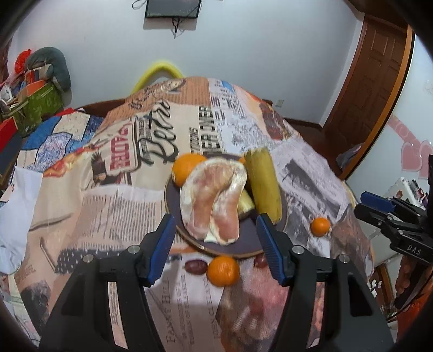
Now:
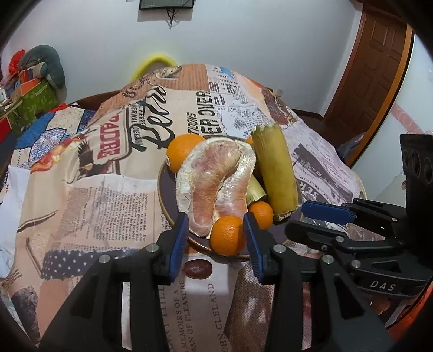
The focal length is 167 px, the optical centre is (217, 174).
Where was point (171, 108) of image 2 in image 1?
[175, 123]
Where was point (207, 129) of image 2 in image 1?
[207, 145]
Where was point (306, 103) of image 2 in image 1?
[306, 113]
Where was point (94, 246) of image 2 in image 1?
[109, 246]
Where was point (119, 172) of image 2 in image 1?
[130, 183]
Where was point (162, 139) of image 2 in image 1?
[167, 153]
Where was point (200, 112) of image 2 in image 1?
[201, 127]
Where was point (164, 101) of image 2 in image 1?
[168, 116]
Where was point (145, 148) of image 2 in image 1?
[152, 162]
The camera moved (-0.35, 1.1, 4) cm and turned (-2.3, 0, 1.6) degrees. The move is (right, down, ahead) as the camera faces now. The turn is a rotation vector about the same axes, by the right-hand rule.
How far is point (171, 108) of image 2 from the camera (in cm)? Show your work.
In image 1: (175, 123)
Lens distortion: too large to triangulate
Estimated depth ≈ 36.8 cm
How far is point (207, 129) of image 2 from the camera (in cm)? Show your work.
In image 1: (207, 145)
Lens distortion: small
With the camera's turn undone = (207, 145) rotated by (2.3, 0, -1.6) degrees = (206, 138)
Parallax in y = 138 - 129 = 9 px, too small to triangulate
Estimated depth ≈ 33.2 cm
